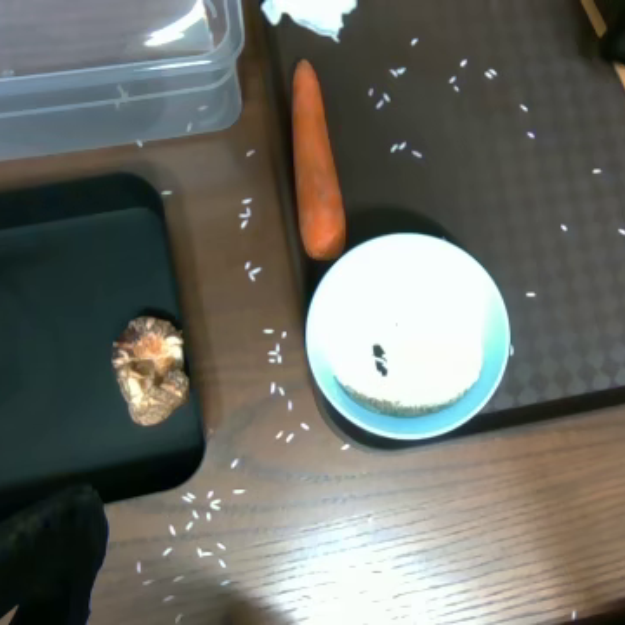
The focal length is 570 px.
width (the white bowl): 0.120m.
